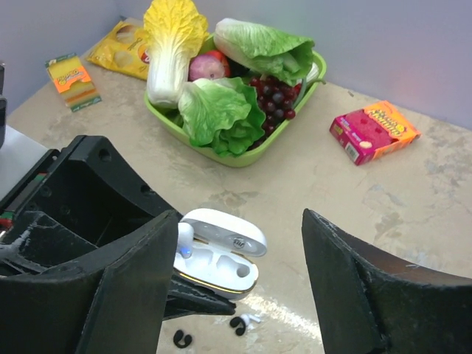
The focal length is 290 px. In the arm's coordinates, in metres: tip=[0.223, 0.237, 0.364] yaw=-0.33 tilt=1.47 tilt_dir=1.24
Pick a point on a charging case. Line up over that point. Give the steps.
Charging case: pixel (226, 239)
Going straight down, the gripper lands at: (239, 230)
Error right in the picture ≈ -0.007 m
Error up in the picture ≈ 0.000 m
Picture right, in the arm's axes = (cos(yaw), sin(yaw)) = (cos(-0.33), sin(-0.33)) = (0.946, -0.324)
Picture up, in the arm's axes = (-sin(yaw), cos(yaw)) = (0.324, 0.946)
Move = error right × picture right + error up × picture up = -0.007 × (0.946, -0.324) + 0.000 × (0.324, 0.946) = (-0.007, 0.002) m
Target = tip + move = (0.223, 0.237) + (-0.007, 0.002) = (0.216, 0.239) m
Distance to move = √((-0.007)² + 0.002²) = 0.007 m
Lined up before moving (within 0.02 m)? 0.007 < 0.02, so yes
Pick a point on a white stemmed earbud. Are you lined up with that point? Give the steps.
White stemmed earbud: pixel (186, 230)
Going straight down, the gripper lands at: (239, 230)
Error right in the picture ≈ -0.029 m
Error up in the picture ≈ -0.001 m
Picture right, in the arm's axes = (cos(yaw), sin(yaw)) = (cos(-0.33), sin(-0.33)) = (0.946, -0.324)
Picture up, in the arm's axes = (-sin(yaw), cos(yaw)) = (0.324, 0.946)
Move = error right × picture right + error up × picture up = -0.029 × (0.946, -0.324) + (-0.001) × (0.324, 0.946) = (-0.028, 0.008) m
Target = tip + move = (0.223, 0.237) + (-0.028, 0.008) = (0.195, 0.245) m
Distance to move = √((-0.028)² + 0.008²) = 0.029 m
Lined up (within 0.02 m)? 0.029 ≥ 0.02, so no
